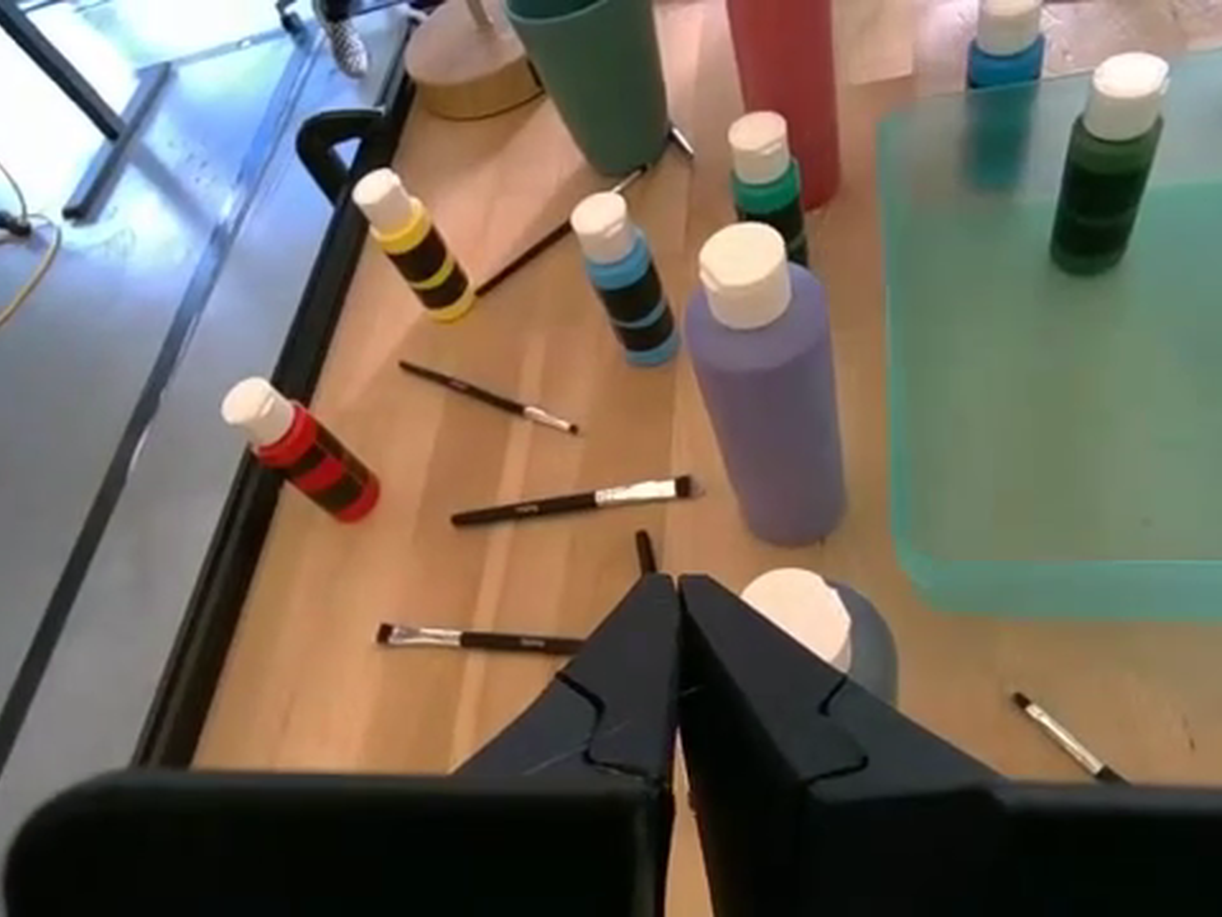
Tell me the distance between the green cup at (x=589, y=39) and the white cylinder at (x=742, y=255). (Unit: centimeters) 26.5 cm.
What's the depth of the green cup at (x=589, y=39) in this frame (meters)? 0.454 m.
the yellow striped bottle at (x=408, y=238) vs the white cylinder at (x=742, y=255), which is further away The yellow striped bottle.
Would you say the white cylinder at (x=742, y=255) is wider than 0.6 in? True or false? True.
